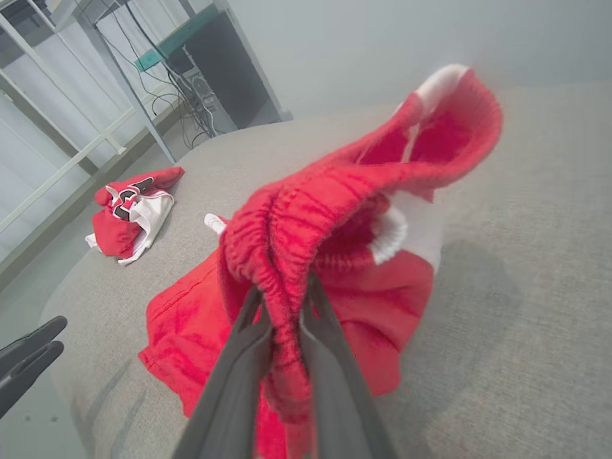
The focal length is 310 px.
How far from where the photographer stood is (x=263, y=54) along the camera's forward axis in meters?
0.73

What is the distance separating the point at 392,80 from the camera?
645mm

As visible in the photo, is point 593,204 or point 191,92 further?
point 191,92

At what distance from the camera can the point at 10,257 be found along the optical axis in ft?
4.46

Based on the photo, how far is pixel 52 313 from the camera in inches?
16.69

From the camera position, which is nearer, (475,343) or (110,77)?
(475,343)

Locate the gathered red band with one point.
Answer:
(335,211)

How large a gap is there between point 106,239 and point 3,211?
1455 mm

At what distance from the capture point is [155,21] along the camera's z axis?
5.123 feet

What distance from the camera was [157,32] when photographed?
5.157 ft

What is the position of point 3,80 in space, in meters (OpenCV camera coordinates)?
(-1.295, -0.641, 1.214)

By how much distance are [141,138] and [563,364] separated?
6.165ft

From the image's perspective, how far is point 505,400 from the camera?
14.6 cm

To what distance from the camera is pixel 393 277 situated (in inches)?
4.92

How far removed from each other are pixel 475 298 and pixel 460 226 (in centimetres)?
5.6

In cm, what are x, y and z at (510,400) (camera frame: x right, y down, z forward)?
(9.2, 7.6, 14.6)

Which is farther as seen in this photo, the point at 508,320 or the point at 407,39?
the point at 407,39

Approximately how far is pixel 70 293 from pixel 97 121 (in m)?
1.46
